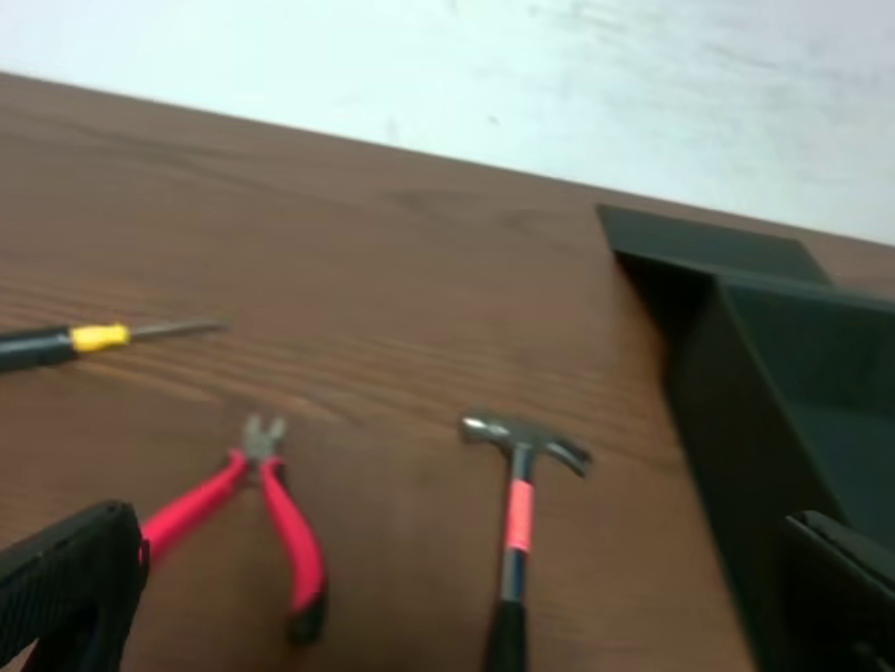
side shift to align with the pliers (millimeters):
110 to the left
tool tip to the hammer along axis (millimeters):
193
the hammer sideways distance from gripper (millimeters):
33 to the right
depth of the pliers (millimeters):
258
